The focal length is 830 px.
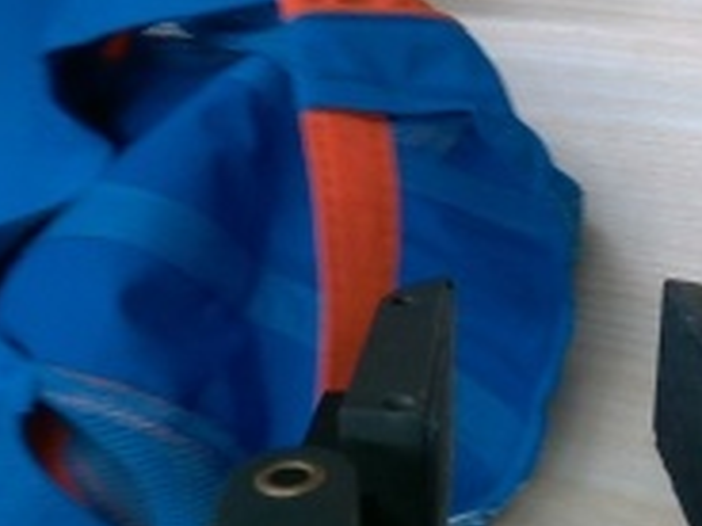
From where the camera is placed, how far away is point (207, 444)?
0.189 m

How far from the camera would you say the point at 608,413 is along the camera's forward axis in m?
0.169

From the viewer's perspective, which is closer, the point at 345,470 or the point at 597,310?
the point at 345,470

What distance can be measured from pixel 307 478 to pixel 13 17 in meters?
0.221

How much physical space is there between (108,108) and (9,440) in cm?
10.4

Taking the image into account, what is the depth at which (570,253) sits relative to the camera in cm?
17.2

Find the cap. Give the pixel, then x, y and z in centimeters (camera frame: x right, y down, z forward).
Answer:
(196, 219), at (-3.4, -1.0, 20.0)

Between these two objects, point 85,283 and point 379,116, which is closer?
point 379,116

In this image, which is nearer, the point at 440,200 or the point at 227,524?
the point at 227,524

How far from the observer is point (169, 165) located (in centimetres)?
20.0

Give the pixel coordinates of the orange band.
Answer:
(349, 200)

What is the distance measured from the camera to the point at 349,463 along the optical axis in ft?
0.241

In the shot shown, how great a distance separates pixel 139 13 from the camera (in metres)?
0.214

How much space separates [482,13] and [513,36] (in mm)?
12

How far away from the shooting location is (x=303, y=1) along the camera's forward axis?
152mm

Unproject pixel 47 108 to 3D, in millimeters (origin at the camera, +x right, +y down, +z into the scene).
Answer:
(-86, -44, 258)

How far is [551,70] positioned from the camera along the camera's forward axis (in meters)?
0.199

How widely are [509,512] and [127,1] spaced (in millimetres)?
151

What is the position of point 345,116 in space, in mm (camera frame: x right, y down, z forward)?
(0, -25, 145)
